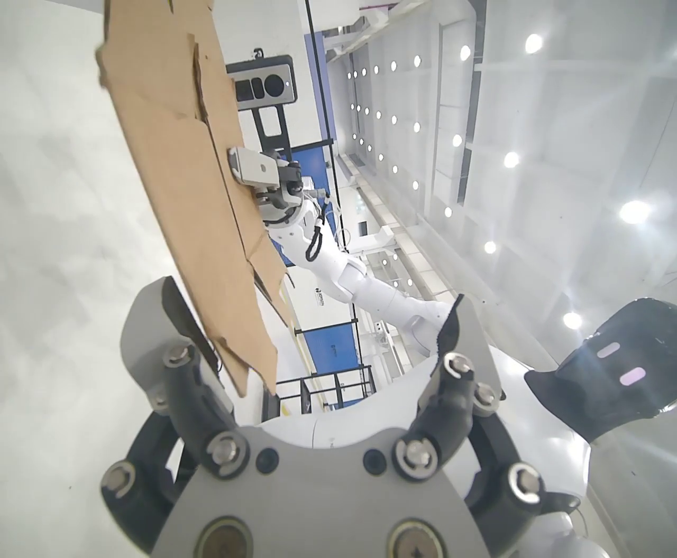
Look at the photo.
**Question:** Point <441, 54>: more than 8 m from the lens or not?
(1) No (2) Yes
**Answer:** (1)

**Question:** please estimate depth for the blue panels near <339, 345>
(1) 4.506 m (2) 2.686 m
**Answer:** (1)

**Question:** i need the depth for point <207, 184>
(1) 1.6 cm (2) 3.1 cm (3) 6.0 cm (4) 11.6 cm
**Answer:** (4)

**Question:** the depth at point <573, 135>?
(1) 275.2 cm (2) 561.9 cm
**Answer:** (1)

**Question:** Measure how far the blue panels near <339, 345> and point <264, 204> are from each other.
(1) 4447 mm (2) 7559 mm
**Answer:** (1)

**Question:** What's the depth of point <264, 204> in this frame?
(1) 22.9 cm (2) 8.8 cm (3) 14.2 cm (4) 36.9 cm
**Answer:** (1)

